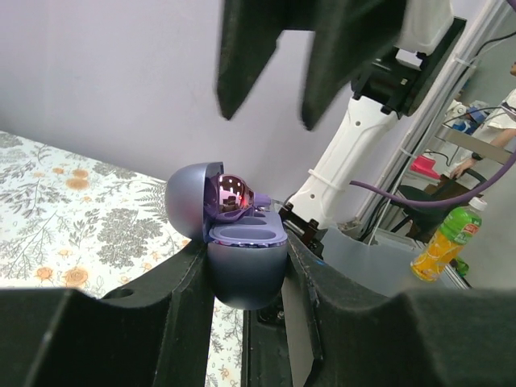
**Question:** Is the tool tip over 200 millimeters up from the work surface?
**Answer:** Yes

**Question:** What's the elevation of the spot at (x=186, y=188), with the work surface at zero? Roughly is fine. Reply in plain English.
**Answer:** Relative to the work surface, the height of the spot at (x=186, y=188) is 317 millimeters.

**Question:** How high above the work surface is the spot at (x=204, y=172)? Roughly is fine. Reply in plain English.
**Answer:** Relative to the work surface, the height of the spot at (x=204, y=172) is 322 millimeters.

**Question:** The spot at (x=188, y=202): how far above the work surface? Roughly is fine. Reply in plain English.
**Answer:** Measured up from the work surface, the spot at (x=188, y=202) is at 314 millimeters.

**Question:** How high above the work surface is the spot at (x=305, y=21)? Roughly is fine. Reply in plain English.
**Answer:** The spot at (x=305, y=21) is 377 millimeters above the work surface.

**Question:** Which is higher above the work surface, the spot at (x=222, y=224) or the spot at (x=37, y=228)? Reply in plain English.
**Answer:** Of the spot at (x=222, y=224) and the spot at (x=37, y=228), the spot at (x=222, y=224) is higher.

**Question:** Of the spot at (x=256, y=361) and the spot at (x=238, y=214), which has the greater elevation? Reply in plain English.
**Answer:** The one that's higher is the spot at (x=238, y=214).

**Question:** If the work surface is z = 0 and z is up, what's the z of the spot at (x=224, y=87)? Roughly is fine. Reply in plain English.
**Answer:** Relative to the work surface, the height of the spot at (x=224, y=87) is 345 millimeters.

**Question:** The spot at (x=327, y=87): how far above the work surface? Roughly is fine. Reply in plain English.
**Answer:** The spot at (x=327, y=87) is 358 millimeters above the work surface.

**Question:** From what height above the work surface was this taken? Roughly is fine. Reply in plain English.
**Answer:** The lens's height over the work surface is 367 millimeters.

